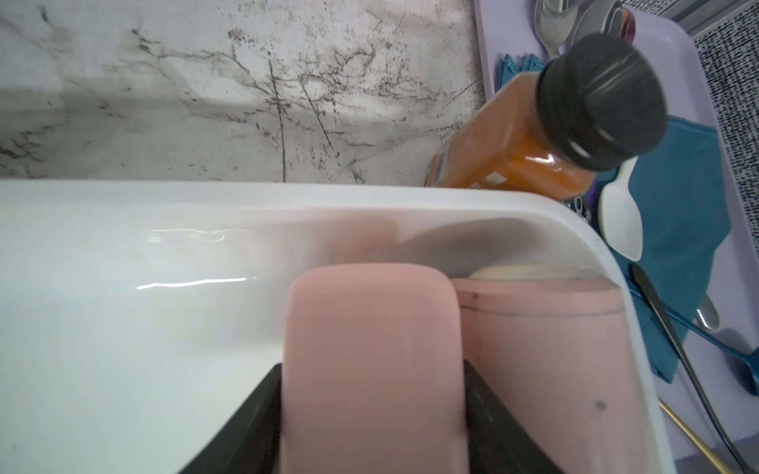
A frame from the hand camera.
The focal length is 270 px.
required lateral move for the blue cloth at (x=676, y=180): right
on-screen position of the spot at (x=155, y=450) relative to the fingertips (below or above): below
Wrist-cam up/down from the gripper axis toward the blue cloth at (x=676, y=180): up
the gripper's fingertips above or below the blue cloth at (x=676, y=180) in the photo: below
